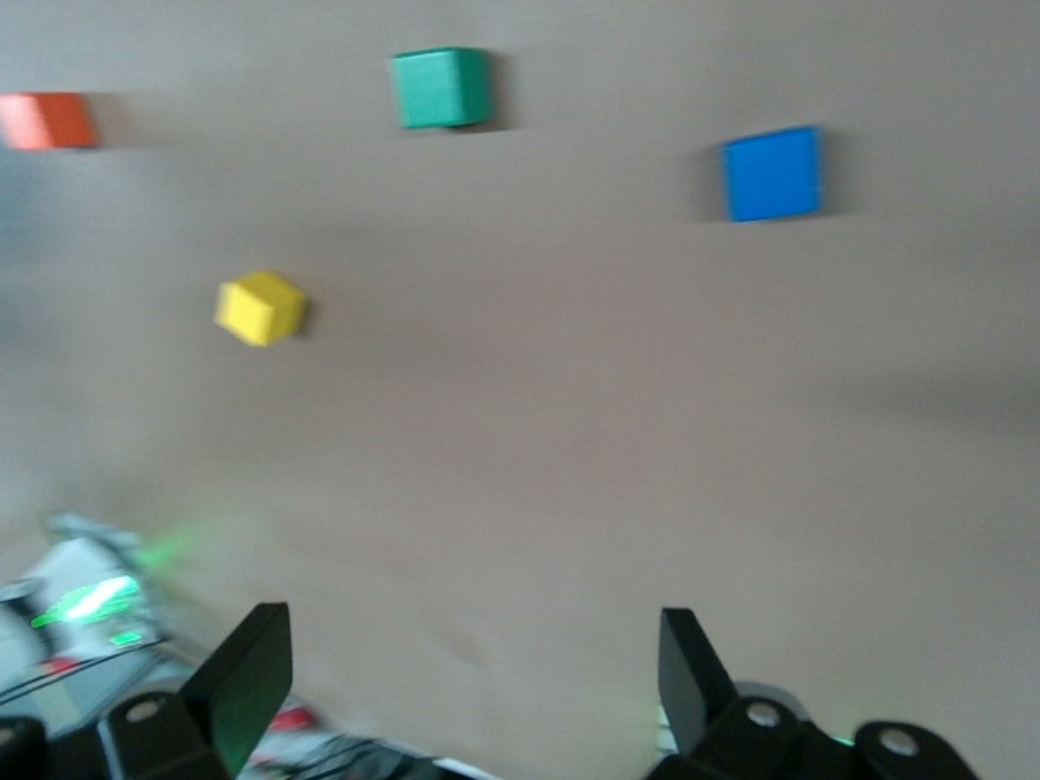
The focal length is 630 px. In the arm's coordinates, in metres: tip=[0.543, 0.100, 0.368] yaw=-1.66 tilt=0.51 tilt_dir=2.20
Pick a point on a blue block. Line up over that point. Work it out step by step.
Blue block: at (772, 174)
Going straight down, the gripper lands at: (692, 275)
Offset right in the image: about 0.047 m
Offset up in the image: about 0.079 m
Image right, in the arm's axes = (cos(yaw), sin(yaw)) = (cos(-1.66), sin(-1.66)) = (-0.089, -0.996)
Image up, in the arm's axes = (-sin(yaw), cos(yaw)) = (0.996, -0.089)
Move = offset right * image right + offset up * image up = 0.047 * (-0.089, -0.996) + 0.079 * (0.996, -0.089) = (0.075, -0.054) m
New position = tip + move = (0.543, 0.100) + (0.075, -0.054) = (0.618, 0.046) m
Distance to move = sqrt(0.075^2 + (-0.054)^2) = 0.092 m
Lined up already (within 0.02 m)? 0.092 >= 0.02, so no
